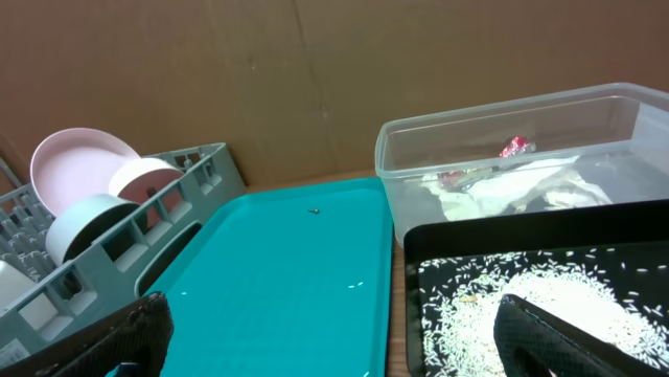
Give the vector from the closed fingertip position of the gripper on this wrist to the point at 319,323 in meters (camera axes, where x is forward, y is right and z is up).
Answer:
(0.237, -0.012, -0.098)

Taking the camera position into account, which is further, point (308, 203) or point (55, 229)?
point (308, 203)

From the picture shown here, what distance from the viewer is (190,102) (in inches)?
25.54

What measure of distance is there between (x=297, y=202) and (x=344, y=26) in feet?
0.961

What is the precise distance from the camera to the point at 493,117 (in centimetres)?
47.1

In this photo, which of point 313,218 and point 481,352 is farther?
point 313,218

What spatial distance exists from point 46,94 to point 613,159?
3.195 feet

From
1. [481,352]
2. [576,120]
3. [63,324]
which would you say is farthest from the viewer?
[576,120]

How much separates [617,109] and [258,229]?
51.8 centimetres

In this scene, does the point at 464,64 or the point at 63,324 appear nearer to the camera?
the point at 63,324

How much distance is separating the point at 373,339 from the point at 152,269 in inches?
12.22

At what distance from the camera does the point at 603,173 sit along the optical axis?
0.327 metres

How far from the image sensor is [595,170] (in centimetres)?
32.6

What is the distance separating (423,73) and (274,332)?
43.8 centimetres

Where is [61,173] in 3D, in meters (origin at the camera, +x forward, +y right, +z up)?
(0.520, -0.418, 0.021)

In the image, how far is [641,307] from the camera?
0.266 m

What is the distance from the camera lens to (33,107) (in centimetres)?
74.0

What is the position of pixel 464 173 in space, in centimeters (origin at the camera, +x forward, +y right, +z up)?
(34.1, 13.4, 1.4)

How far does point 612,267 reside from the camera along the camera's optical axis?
30.6cm

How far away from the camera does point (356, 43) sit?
54.3cm

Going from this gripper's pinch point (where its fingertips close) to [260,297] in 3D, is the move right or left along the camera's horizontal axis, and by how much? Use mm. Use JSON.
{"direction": "left", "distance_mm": 80}

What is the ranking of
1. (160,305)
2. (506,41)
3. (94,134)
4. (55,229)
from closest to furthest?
1. (160,305)
2. (55,229)
3. (506,41)
4. (94,134)

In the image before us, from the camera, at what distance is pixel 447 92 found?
55.2 cm

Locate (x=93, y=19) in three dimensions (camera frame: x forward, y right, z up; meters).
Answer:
(0.606, -0.429, 0.302)

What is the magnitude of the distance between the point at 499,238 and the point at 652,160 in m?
0.151

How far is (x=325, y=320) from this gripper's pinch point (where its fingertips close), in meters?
0.255

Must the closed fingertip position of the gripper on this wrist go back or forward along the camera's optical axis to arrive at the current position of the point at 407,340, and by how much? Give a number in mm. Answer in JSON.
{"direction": "forward", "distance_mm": 183}
